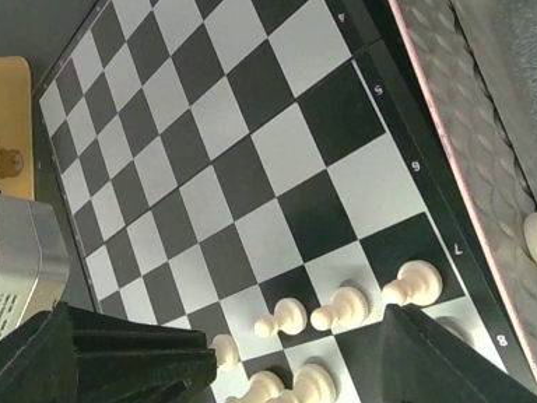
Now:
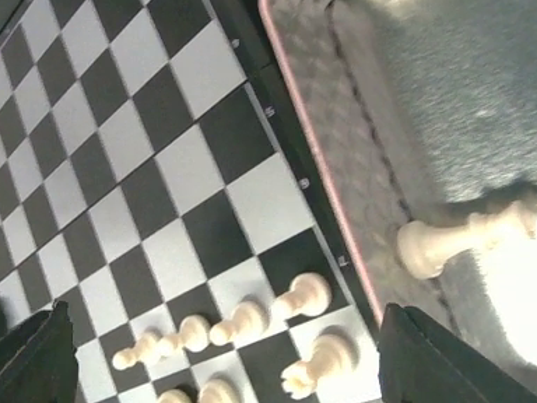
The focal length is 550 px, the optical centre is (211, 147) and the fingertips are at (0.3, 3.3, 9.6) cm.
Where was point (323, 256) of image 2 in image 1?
[436, 244]
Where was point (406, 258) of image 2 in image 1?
[535, 249]
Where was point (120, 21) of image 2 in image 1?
out of view
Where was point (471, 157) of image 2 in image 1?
out of view
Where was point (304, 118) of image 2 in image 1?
[427, 96]
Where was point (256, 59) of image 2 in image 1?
[364, 34]
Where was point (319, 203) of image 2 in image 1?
[435, 188]
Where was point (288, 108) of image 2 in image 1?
[405, 86]
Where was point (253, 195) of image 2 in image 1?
[358, 177]
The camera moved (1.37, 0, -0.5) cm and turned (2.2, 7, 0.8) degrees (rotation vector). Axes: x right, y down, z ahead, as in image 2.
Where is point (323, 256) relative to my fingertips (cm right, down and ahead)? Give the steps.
Same point in image 1: (436, 244)
Lens distortion: small
Corrected for the turn = (436, 244) rotated by (-2.2, -7, -0.8) degrees = (364, 259)
Disparity in x = 364 - 323 = 41 px
Pixels from centre = 364 - 211 = 153 px
Depth = (focal length · move right - pixels from centre · move ahead) / disparity = (550 · 1.37 - 153 · (-0.5)) / 41 = (753.5 - (-76.5)) / 41 = 830 / 41 = 20.2 cm
Right of the camera = (x - centre x) · depth / focal length = (323 - 211) · 20.2 / 550 = 4.1 cm
Down from the camera = (y - centre y) · depth / focal length = (256 - 147) · 20.2 / 550 = 4.0 cm
Offset = (right, down, depth) - fingertips = (4.1, 4.0, 20.2) - (0.3, 3.3, 9.6) = (3.8, 0.7, 10.6) cm
If I closed now, would that point be between the fingertips? no
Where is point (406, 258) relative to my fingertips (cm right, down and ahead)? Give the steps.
Same point in image 1: (535, 249)
Lens distortion: small
Corrected for the turn = (535, 249) rotated by (-2.2, -7, -0.8) degrees = (454, 260)
Disparity in x = 454 - 406 = 48 px
Pixels from centre = 454 - 211 = 243 px
Depth = (focal length · move right - pixels from centre · move ahead) / disparity = (550 · 1.37 - 243 · (-0.5)) / 48 = (753.5 - (-121.5)) / 48 = 875 / 48 = 18.2 cm
Right of the camera = (x - centre x) · depth / focal length = (406 - 211) · 18.2 / 550 = 6.5 cm
Down from the camera = (y - centre y) · depth / focal length = (258 - 147) · 18.2 / 550 = 3.7 cm
Offset = (right, down, depth) - fingertips = (6.5, 3.7, 18.2) - (0.3, 3.3, 9.6) = (6.2, 0.4, 8.6) cm
If I closed now, would that point be between the fingertips? no
